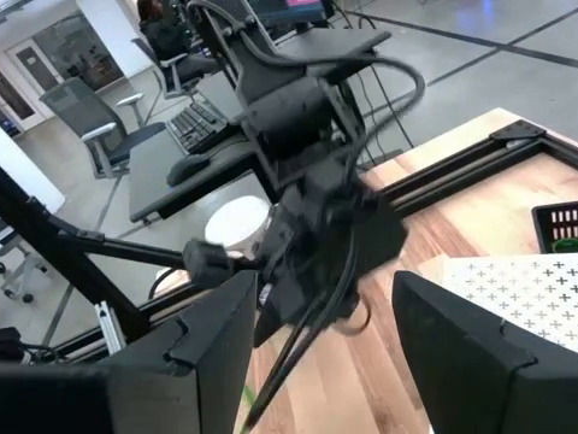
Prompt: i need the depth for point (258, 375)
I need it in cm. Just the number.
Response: 51.8

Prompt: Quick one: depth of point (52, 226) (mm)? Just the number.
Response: 541

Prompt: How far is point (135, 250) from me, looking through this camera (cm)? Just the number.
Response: 58.8

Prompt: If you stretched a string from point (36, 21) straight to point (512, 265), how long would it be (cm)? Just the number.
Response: 559.5

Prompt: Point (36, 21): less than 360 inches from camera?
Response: Yes.

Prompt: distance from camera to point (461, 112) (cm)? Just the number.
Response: 248.9

